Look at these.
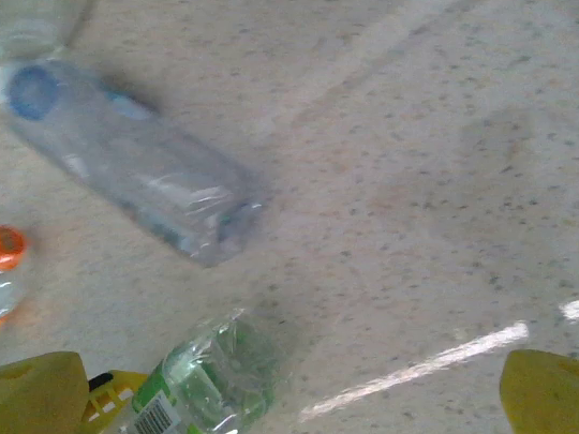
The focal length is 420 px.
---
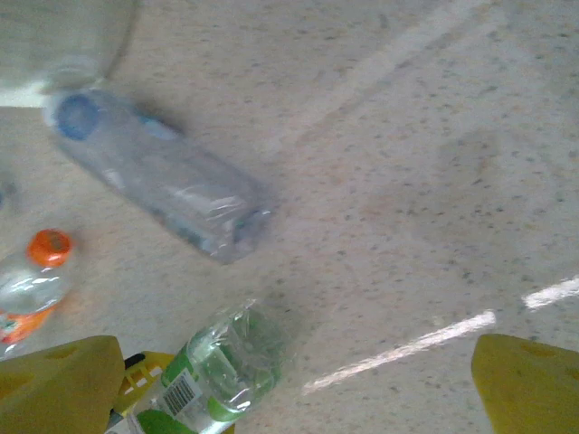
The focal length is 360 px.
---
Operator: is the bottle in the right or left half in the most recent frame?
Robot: left
